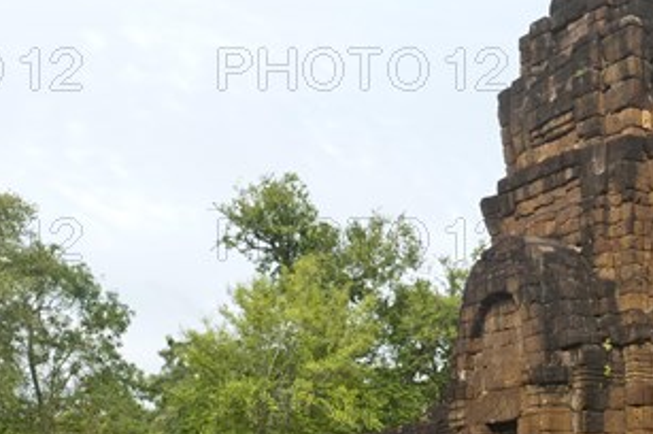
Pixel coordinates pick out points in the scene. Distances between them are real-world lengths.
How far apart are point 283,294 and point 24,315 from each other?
8812 mm

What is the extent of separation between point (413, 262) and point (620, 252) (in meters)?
30.9

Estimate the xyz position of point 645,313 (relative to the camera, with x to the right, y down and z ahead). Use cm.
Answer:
(431, 130, 1693)

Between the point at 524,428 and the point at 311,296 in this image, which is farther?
the point at 311,296

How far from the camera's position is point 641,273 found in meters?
17.2

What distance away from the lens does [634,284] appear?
56.3 ft

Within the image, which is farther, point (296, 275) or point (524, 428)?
point (296, 275)

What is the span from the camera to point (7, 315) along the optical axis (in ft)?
142

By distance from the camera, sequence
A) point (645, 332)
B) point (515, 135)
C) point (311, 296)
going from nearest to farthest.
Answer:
1. point (645, 332)
2. point (515, 135)
3. point (311, 296)

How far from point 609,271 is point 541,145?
2895 mm

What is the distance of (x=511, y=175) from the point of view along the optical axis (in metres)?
19.9

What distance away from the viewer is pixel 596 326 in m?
17.0

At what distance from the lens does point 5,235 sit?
4494cm

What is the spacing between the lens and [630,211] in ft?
57.4

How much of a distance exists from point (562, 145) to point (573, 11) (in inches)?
81.5

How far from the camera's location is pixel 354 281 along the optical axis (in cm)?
4763

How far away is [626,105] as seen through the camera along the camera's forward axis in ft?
59.1

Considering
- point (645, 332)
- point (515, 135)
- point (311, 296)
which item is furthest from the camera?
point (311, 296)

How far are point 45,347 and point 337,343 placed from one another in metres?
11.3

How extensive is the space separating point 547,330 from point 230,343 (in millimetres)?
24169

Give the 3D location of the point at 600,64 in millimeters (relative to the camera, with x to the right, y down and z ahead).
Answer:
(4022, -2235, 18608)

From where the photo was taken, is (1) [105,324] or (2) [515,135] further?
(1) [105,324]

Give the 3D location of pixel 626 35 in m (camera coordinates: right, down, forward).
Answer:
(4.30, -2.61, 18.19)
